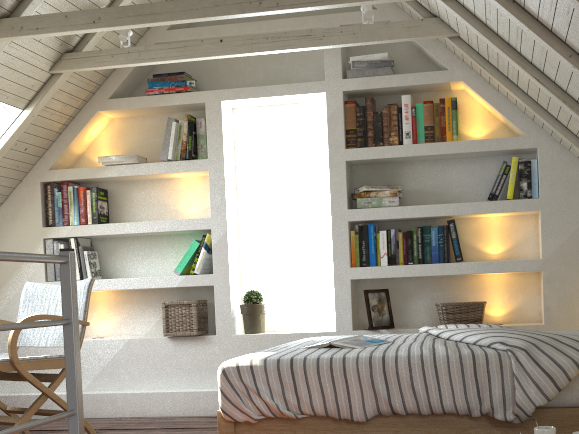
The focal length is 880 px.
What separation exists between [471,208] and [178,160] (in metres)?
1.70

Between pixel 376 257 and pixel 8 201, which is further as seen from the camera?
pixel 8 201

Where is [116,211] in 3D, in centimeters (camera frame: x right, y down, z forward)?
(-104, -3, 542)

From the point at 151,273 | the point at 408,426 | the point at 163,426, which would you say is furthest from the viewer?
the point at 151,273

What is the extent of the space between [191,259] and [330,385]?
234cm

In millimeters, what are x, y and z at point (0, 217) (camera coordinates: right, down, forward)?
(-1712, 13, 5375)

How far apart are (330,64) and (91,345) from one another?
83.5 inches

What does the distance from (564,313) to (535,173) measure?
76 centimetres

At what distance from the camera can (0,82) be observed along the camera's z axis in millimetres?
4517

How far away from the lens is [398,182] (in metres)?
5.03

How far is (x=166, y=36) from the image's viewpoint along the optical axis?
205 inches

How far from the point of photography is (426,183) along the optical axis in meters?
4.99

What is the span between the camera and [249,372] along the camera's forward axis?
3.02 meters

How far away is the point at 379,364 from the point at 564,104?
1429mm

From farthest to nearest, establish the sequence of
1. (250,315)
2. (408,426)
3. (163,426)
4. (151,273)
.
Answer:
(151,273) → (250,315) → (163,426) → (408,426)

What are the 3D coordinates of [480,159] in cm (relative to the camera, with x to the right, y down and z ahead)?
(107, -32, 493)

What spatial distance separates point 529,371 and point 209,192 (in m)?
2.71

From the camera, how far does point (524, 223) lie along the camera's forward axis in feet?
15.9

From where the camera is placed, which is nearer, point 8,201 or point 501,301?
point 501,301

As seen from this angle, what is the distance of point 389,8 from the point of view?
193 inches

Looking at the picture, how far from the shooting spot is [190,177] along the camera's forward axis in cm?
533

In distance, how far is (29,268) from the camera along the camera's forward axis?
5.31 metres
